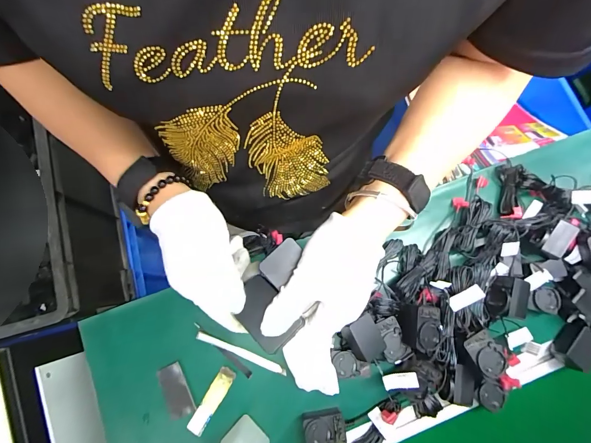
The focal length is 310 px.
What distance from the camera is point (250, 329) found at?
25.4cm

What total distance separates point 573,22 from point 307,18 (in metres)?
0.173

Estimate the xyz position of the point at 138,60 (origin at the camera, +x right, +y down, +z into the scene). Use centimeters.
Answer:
(-8.2, -8.4, 16.3)

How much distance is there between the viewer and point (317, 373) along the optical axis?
0.452 meters

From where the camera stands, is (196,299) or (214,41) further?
(196,299)

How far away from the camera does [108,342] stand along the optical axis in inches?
18.39

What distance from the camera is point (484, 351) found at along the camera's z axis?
0.427 metres

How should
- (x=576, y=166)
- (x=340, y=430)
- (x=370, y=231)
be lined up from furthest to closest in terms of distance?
(x=576, y=166), (x=340, y=430), (x=370, y=231)

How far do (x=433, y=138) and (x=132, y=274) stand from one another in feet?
2.156

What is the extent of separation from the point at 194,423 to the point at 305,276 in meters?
0.355

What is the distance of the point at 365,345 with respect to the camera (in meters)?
0.438

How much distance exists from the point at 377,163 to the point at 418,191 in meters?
0.048

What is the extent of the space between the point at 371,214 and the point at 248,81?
5.56 inches

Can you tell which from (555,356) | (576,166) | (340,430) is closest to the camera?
(340,430)

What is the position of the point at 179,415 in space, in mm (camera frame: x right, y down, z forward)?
(-168, 281, 451)

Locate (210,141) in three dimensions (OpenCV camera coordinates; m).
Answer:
(-0.064, -0.061, 0.238)

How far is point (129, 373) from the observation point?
0.462 metres

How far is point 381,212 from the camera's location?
261 millimetres

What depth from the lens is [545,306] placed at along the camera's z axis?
0.482 metres

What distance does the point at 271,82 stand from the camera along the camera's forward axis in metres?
0.179

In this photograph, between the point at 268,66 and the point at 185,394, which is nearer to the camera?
the point at 268,66

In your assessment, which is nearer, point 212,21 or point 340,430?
point 212,21

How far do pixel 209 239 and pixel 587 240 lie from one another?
564 millimetres
